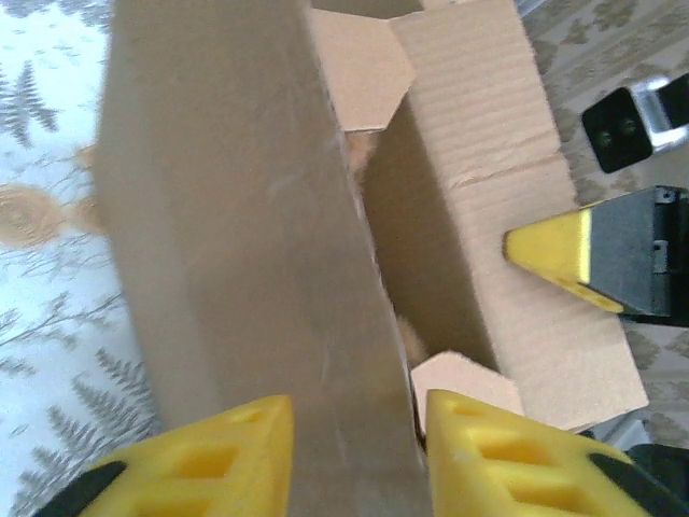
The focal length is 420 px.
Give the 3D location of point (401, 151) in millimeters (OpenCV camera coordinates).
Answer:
(28, -58, 224)

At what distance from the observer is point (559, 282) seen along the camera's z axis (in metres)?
0.20

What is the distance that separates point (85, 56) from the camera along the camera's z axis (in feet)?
0.96

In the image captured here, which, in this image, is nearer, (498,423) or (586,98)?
(498,423)

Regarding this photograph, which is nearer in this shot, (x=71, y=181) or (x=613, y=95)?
(x=613, y=95)

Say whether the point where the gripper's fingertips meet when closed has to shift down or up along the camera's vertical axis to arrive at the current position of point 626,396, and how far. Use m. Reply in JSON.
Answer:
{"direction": "down", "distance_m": 0.035}

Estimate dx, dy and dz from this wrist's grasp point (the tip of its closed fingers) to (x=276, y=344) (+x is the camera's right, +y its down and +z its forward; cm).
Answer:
(-2.4, -0.8, 3.5)

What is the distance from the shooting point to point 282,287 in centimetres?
12.0

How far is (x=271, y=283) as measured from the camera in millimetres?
123

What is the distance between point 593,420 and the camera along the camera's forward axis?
0.21 metres

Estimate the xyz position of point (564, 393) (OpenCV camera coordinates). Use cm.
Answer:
(10.7, 6.6, 20.5)

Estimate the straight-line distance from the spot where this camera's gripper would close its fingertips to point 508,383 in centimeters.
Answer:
13.3

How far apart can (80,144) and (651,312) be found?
0.34 m

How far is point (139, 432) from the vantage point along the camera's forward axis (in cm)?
25.6

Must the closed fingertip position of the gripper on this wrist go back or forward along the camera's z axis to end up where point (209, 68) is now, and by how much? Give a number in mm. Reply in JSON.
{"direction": "forward", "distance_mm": 26}

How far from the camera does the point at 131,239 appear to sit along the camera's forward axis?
22.0cm

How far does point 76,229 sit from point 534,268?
269 millimetres

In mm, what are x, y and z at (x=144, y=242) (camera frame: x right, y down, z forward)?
(-99, -8, 202)

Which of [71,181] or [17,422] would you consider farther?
[71,181]

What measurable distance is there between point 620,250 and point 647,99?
0.09 m

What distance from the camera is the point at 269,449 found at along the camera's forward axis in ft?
0.24

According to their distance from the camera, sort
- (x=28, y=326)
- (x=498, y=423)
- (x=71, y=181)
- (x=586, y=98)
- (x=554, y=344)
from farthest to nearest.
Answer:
(x=586, y=98) → (x=71, y=181) → (x=28, y=326) → (x=554, y=344) → (x=498, y=423)

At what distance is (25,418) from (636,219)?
1.073ft

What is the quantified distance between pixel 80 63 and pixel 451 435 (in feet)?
1.13

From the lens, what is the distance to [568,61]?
0.76 meters

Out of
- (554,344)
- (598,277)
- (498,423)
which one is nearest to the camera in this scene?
(498,423)

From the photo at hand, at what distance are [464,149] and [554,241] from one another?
0.209 feet
